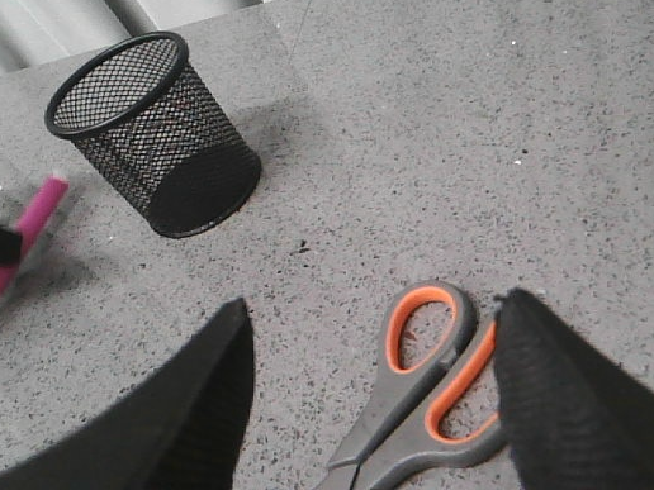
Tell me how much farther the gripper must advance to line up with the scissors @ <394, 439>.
approximately 9.2 cm
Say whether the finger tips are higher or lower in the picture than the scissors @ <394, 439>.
higher
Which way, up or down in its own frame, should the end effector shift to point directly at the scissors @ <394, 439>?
down
